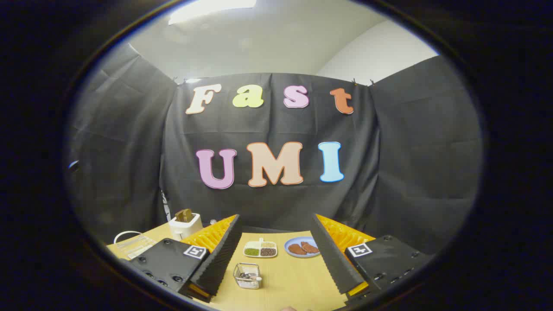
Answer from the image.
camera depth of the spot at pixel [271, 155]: 0.956 meters
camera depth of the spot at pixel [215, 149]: 0.949 meters
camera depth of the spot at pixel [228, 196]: 0.910 meters
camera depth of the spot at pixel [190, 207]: 0.880 meters
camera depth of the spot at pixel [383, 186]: 0.846 meters
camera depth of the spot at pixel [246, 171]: 0.937 meters
